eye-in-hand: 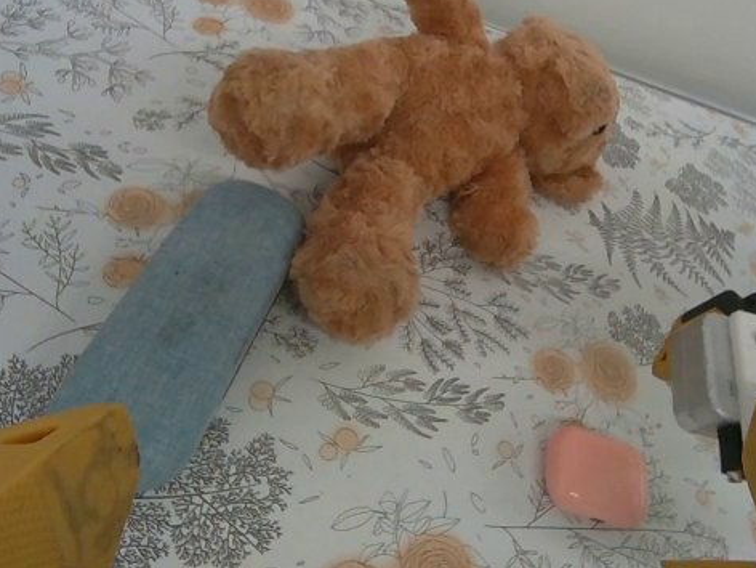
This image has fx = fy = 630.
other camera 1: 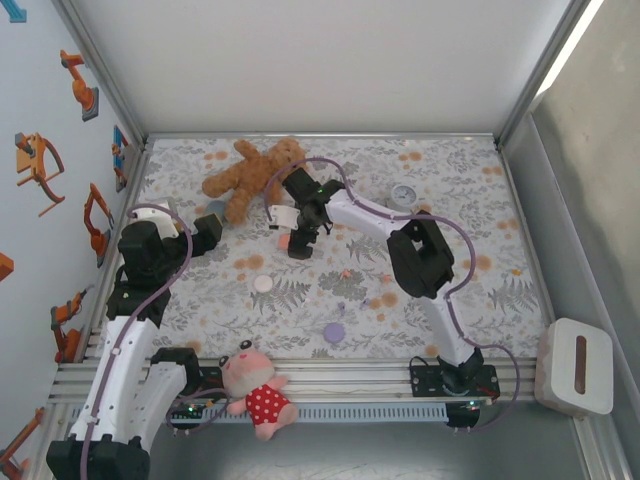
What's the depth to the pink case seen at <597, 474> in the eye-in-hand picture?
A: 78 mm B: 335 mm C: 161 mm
B: 335 mm
